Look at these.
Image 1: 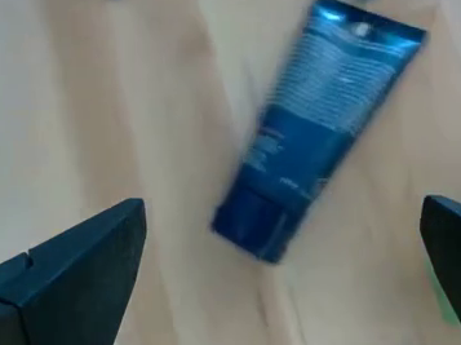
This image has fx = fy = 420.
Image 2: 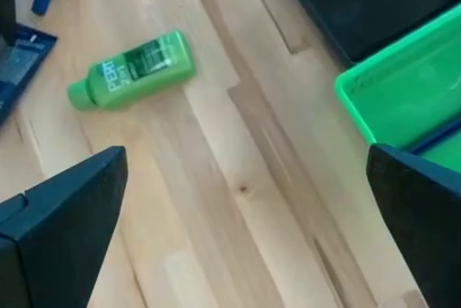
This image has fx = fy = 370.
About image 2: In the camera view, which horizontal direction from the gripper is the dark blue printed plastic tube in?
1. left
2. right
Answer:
1
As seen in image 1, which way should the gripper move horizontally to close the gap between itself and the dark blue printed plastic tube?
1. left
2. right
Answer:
2
